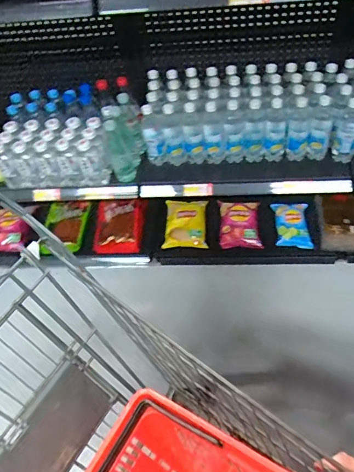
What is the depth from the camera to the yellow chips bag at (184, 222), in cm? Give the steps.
Edge pixels: (185, 200), (185, 248)
True size parallel to the image plane ≈ 17.9 cm
Size in the image = 248 − 200 = 48 px
Focal length ≈ 400 px
Distance from the camera = focal length × true size / size in the image = 400 × 17.9 / 48 = 149.2 cm
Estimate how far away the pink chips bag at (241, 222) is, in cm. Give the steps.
Edge pixels: (240, 202), (240, 248)
True size parallel to the image plane ≈ 17.0 cm
Size in the image = 248 − 202 = 46 px
Distance from the camera = focal length × true size / size in the image = 400 × 17.0 / 46 = 147.8 cm
